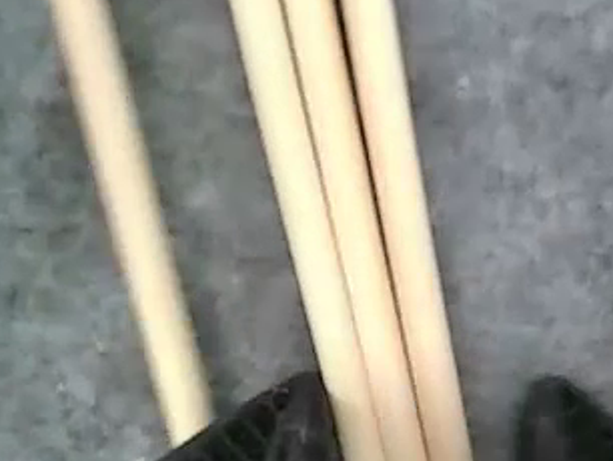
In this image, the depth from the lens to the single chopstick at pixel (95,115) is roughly 4 inches.
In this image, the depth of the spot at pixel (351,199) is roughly 4 inches.
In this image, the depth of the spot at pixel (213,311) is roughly 5 inches.
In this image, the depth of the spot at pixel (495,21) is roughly 4 inches.
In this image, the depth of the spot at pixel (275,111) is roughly 4 inches.
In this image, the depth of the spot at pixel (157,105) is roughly 4 inches.
